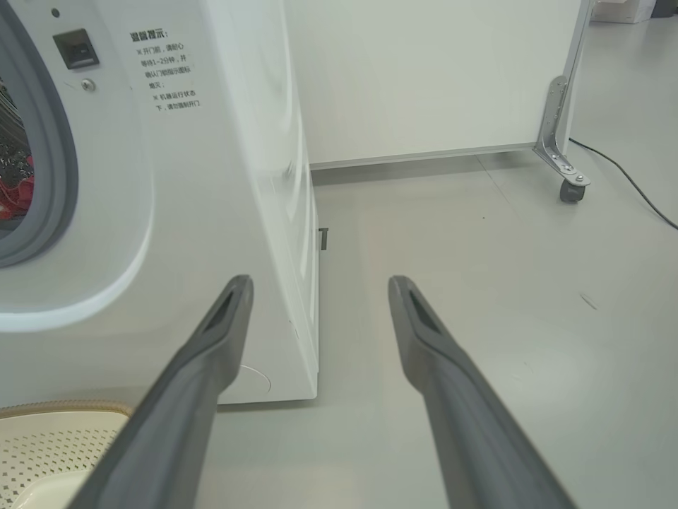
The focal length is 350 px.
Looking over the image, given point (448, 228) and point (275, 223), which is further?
point (448, 228)

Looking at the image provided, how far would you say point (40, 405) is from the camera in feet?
1.133

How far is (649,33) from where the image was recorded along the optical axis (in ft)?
6.111

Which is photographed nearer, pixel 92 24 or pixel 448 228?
pixel 92 24

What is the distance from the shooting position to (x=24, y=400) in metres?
0.428

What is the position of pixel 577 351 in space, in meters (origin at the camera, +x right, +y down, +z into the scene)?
(0.340, 0.139, 0.524)

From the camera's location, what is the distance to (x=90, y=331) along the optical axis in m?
0.338

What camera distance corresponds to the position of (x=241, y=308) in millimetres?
92

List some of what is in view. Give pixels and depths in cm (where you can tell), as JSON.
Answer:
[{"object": "castor", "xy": [571, 191], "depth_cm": 79.0}, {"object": "black cable", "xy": [666, 219]}, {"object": "machine", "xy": [193, 211], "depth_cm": 25.4}]

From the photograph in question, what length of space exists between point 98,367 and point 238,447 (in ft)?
0.655

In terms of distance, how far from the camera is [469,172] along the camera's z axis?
3.076 feet

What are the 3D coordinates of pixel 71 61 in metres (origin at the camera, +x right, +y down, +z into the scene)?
(-0.166, -0.121, 0.197)

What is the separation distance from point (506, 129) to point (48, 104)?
89.3cm

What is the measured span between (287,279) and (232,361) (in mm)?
246

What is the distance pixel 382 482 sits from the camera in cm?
40.5

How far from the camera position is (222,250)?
281mm

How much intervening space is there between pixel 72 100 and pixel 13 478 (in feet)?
1.554

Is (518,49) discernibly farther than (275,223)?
Yes
